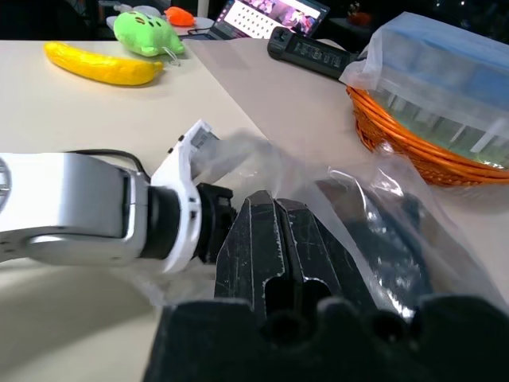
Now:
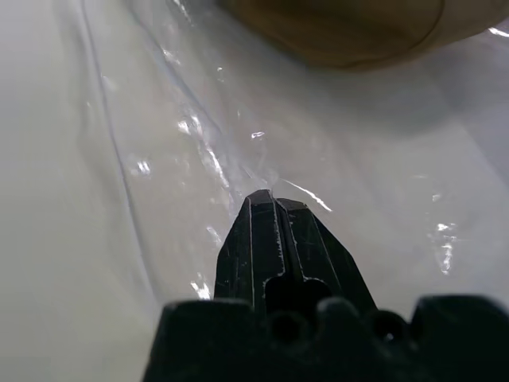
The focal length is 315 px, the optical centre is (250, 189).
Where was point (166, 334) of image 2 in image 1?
on the gripper
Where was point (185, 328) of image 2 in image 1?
on the gripper
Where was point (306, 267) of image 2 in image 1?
on the gripper
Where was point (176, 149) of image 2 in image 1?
hidden
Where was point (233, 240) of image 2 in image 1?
on the gripper
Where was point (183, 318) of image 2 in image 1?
on the gripper
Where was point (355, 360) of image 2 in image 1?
on the gripper
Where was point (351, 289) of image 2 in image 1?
on the gripper
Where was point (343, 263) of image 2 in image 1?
on the gripper
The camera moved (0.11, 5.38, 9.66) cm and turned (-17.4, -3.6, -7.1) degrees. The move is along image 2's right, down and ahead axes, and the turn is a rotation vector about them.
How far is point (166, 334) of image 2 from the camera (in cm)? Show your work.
In image 1: it moves with the camera, so can't triangulate
Depth by eye ≈ 5.3 cm
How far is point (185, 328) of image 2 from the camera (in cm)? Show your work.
In image 1: it moves with the camera, so can't triangulate
Depth by eye ≈ 5.4 cm
